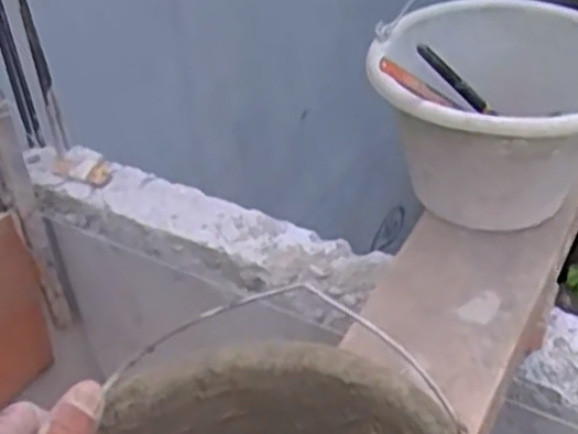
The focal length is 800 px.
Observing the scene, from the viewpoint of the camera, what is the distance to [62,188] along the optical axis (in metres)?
1.068

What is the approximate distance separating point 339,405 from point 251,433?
6.3 cm

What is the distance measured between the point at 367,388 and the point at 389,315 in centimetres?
23.5

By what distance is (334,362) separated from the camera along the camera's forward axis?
0.485m

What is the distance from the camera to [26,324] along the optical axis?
1115mm

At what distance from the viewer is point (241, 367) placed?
0.490 metres

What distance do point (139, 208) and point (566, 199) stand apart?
20.13 inches

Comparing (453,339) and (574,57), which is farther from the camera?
(574,57)

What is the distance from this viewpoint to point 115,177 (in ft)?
3.500

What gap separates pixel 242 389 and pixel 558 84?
0.509 metres

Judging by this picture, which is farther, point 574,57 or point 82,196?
point 82,196

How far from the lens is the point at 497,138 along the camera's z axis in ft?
2.282

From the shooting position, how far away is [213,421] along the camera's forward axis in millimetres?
506

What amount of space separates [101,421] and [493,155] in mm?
420

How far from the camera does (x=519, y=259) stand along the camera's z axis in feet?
2.475

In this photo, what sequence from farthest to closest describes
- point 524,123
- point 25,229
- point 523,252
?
point 25,229 > point 523,252 > point 524,123

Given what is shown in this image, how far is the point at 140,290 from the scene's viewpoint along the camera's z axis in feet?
3.813

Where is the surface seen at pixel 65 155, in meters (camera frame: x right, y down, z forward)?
(-0.307, -0.084, 1.104)

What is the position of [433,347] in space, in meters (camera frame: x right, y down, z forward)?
(0.123, 0.111, 0.681)

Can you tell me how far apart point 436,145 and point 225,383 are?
1.130 ft

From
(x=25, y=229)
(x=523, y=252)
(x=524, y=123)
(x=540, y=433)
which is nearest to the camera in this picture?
(x=524, y=123)

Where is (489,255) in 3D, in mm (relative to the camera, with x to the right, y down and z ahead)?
(191, 36, 760)

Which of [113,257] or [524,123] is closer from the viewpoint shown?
[524,123]
